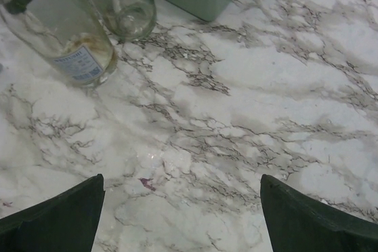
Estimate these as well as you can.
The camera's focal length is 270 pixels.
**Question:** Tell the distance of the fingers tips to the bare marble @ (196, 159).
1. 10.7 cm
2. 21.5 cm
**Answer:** 2. 21.5 cm

